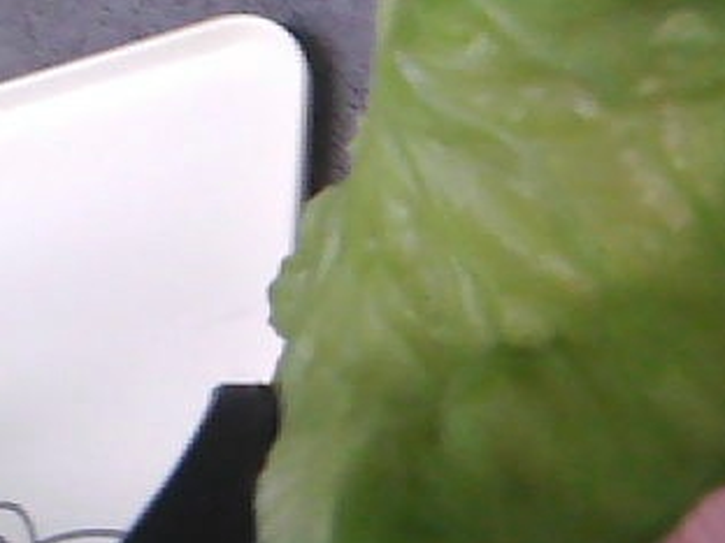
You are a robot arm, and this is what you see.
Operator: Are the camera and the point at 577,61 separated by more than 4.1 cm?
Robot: Yes
